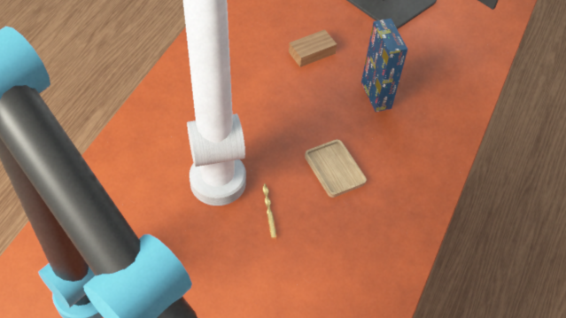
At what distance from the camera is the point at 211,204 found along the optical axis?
1.280 metres

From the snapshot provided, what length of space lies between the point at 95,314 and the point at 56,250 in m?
0.204

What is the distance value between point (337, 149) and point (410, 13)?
435 millimetres

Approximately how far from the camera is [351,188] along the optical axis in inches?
51.68

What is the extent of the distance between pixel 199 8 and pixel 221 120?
0.228 m

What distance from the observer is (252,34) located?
156.2 cm

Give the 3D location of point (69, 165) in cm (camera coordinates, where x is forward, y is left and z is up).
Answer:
(67.8, 21.5, -0.6)

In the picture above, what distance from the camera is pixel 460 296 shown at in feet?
6.608

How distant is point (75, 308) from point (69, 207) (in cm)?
50.1

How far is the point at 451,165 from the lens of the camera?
4.489 ft

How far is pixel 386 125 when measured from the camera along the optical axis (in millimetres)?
1420

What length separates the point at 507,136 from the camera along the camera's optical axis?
237.2 centimetres

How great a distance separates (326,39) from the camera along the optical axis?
1519mm

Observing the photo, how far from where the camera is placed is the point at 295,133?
55.02 inches

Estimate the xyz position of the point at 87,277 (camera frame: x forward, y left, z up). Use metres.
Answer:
(1.059, 0.308, -0.187)

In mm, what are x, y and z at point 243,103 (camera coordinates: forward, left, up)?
(1439, 84, 118)

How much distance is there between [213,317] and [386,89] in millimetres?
571
